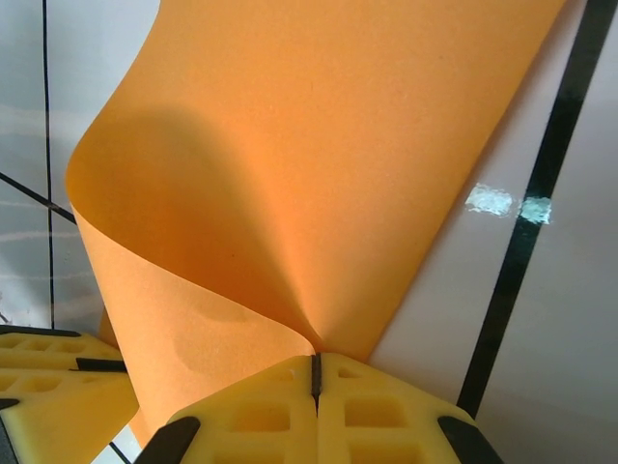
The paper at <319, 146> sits 5 cm from the gripper's fingertips.
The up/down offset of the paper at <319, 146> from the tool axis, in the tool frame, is 5 cm up.
